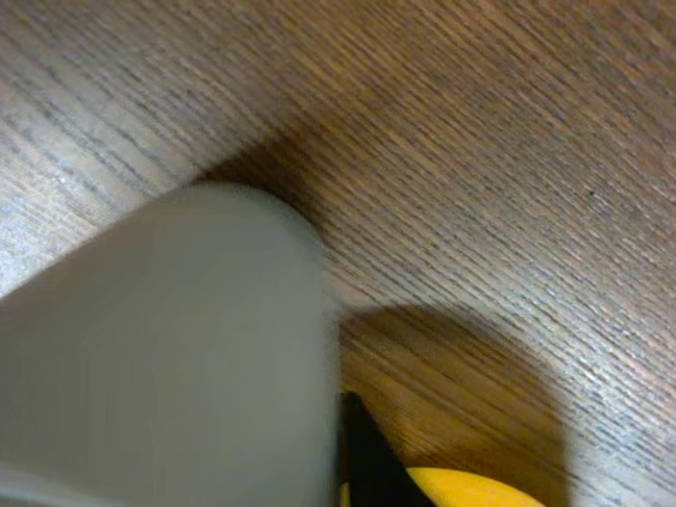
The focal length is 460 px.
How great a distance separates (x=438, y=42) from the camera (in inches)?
3.72

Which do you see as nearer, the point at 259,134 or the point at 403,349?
the point at 259,134

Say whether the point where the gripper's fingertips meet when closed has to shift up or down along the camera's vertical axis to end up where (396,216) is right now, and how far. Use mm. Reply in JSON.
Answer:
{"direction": "up", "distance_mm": 43}

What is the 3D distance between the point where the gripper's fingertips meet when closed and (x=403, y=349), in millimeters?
47

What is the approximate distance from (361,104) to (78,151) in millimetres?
78

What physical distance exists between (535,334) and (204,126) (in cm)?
10.3

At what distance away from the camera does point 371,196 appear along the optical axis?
0.114 m

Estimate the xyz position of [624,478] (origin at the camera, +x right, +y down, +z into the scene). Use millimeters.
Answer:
(91, 71, 146)

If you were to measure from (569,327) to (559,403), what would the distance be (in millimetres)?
28

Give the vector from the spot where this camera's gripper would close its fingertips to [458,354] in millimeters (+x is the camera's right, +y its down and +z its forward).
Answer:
(39, -5, 38)

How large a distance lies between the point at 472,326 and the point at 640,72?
0.070 metres

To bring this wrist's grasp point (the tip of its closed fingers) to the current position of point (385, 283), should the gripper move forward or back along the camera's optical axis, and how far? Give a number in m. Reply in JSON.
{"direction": "forward", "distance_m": 0.031}

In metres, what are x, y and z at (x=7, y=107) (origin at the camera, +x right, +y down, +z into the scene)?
(-0.088, -0.039, 0.119)

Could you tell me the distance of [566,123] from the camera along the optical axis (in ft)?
0.321

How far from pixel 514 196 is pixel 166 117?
0.284ft

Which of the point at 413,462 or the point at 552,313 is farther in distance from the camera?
the point at 413,462

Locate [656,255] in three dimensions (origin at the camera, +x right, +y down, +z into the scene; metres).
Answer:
(0.075, 0.001, 0.109)

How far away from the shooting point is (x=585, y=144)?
99 mm

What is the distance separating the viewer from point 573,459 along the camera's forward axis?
0.146 metres

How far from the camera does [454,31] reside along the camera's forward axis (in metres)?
0.093

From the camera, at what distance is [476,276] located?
0.120 metres

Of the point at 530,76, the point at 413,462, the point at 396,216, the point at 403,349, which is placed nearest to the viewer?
the point at 530,76

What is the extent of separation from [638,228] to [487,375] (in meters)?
0.056

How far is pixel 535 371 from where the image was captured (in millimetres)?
131

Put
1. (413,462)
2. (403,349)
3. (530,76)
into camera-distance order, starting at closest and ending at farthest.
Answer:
(530,76) < (403,349) < (413,462)

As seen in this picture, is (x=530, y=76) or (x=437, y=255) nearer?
(x=530, y=76)

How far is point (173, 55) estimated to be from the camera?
0.105 m
